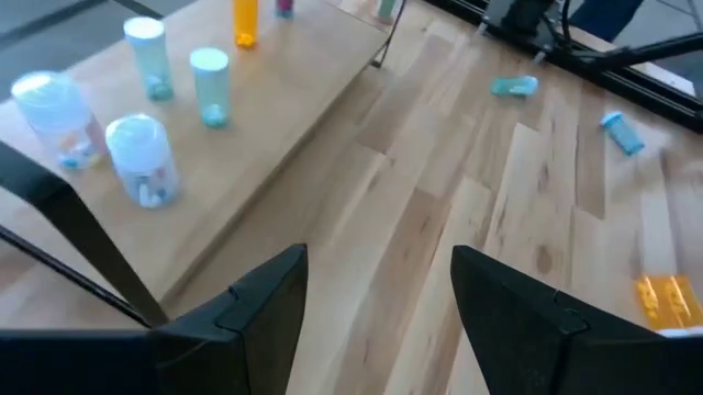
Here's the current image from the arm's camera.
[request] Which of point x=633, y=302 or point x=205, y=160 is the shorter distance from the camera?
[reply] Point x=205, y=160
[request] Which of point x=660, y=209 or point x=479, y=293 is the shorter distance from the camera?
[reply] Point x=479, y=293
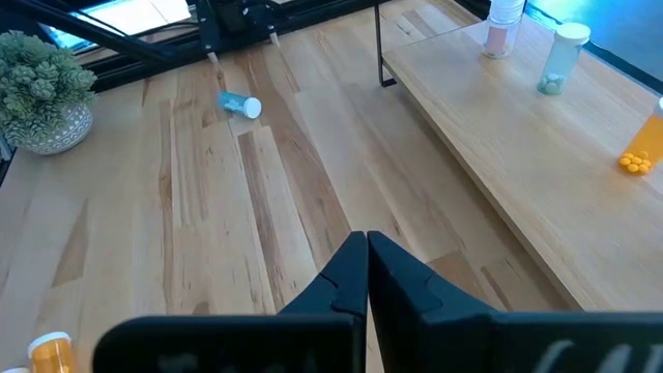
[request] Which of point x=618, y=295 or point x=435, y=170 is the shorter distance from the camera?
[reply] Point x=618, y=295
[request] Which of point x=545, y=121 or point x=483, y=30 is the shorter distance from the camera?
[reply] Point x=545, y=121
